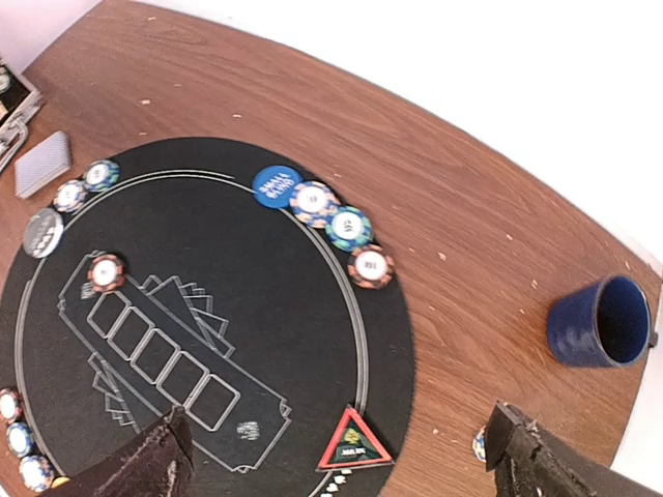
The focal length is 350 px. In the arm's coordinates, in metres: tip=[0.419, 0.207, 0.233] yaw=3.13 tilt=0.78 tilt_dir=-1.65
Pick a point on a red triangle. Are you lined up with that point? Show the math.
Red triangle: pixel (363, 456)
Spot straight below the gripper: (325, 395)
Offset right in the image ≈ 0.032 m
Offset up in the image ≈ -0.058 m
Image right, in the arm's axes = (cos(yaw), sin(yaw)) = (cos(3.13), sin(3.13)) = (-1.000, 0.012)
Image up, in the arm's axes = (-sin(yaw), cos(yaw)) = (-0.012, -1.000)
Move = offset right * image right + offset up * image up = 0.032 * (-1.000, 0.012) + (-0.058) * (-0.012, -1.000) = (-0.031, 0.058) m
New position = tip + move = (0.419, 0.207) + (-0.031, 0.058) = (0.388, 0.265) m
Distance to move = sqrt((-0.031)^2 + 0.058^2) = 0.066 m
Lined up (within 0.02 m)? 0.066 >= 0.02, so no
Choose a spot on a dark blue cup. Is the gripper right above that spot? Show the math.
Dark blue cup: pixel (615, 318)
Spot straight below the gripper: (325, 395)
Offset right in the image ≈ 0.302 m
Offset up in the image ≈ 0.046 m
Image right, in the arm's axes = (cos(yaw), sin(yaw)) = (cos(3.13), sin(3.13)) = (-1.000, 0.012)
Image up, in the arm's axes = (-sin(yaw), cos(yaw)) = (-0.012, -1.000)
Move = offset right * image right + offset up * image up = 0.302 * (-1.000, 0.012) + 0.046 * (-0.012, -1.000) = (-0.303, -0.042) m
New position = tip + move = (0.419, 0.207) + (-0.303, -0.042) = (0.116, 0.165) m
Distance to move = sqrt((-0.303)^2 + (-0.042)^2) = 0.306 m
Lined up (within 0.02 m)? 0.306 >= 0.02, so no
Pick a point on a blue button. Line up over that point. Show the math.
Blue button: pixel (275, 181)
Spot straight below the gripper: (325, 395)
Offset right in the image ≈ -0.052 m
Offset up in the image ≈ 0.206 m
Image right, in the arm's axes = (cos(yaw), sin(yaw)) = (cos(3.13), sin(3.13)) = (-1.000, 0.012)
Image up, in the arm's axes = (-sin(yaw), cos(yaw)) = (-0.012, -1.000)
Move = offset right * image right + offset up * image up = -0.052 * (-1.000, 0.012) + 0.206 * (-0.012, -1.000) = (0.050, -0.207) m
New position = tip + move = (0.419, 0.207) + (0.050, -0.207) = (0.469, 0.000) m
Distance to move = sqrt(0.050^2 + (-0.207)^2) = 0.213 m
Lined up before the move (within 0.02 m)? 0.213 >= 0.02, so no
